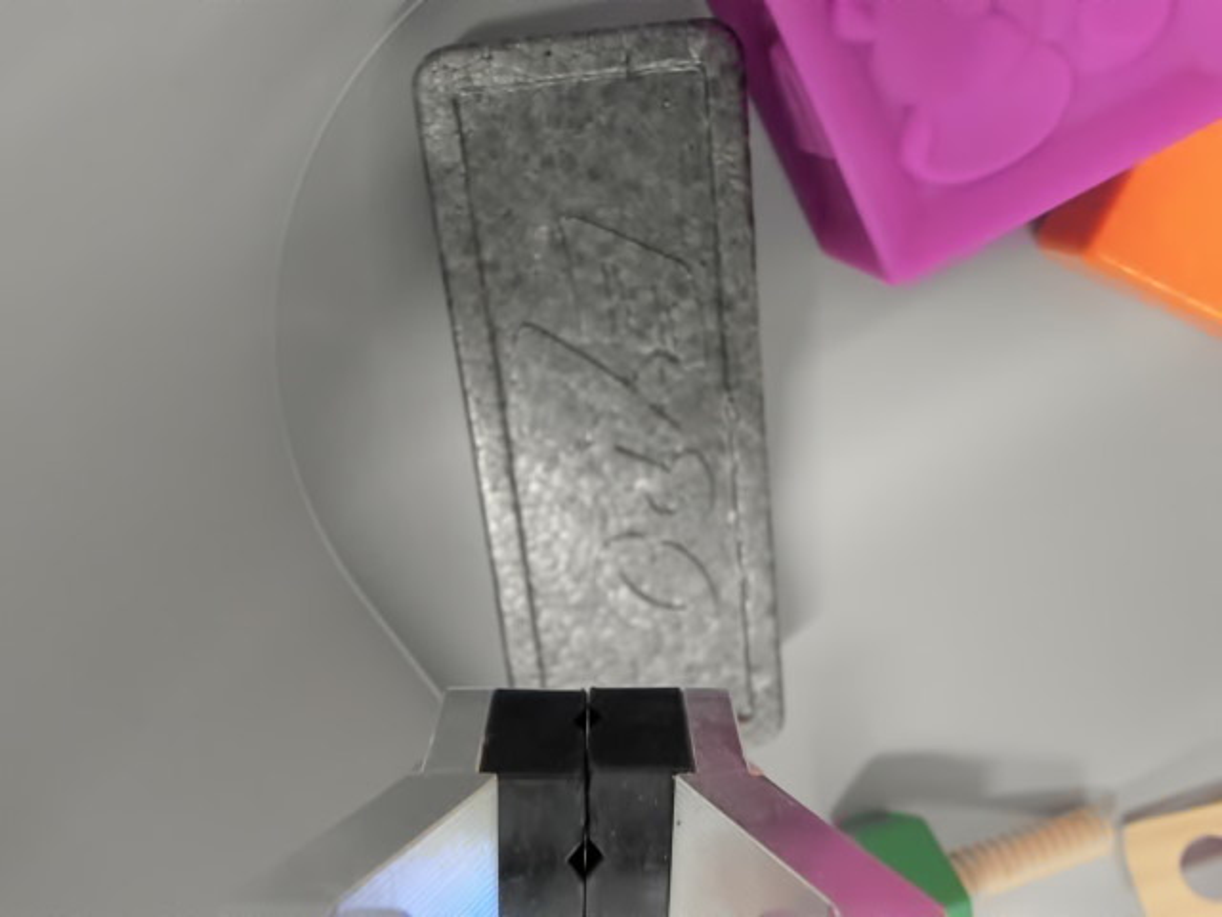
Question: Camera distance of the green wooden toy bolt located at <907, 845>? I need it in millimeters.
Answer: From the lens, the green wooden toy bolt located at <907, 845> is about 202 mm away.

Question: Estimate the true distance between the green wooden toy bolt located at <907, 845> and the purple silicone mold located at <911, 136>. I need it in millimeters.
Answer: A straight line from the green wooden toy bolt located at <907, 845> to the purple silicone mold located at <911, 136> would be 144 mm long.

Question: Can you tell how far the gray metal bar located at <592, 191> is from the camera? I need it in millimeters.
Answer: The camera depth at the gray metal bar located at <592, 191> is 154 mm.

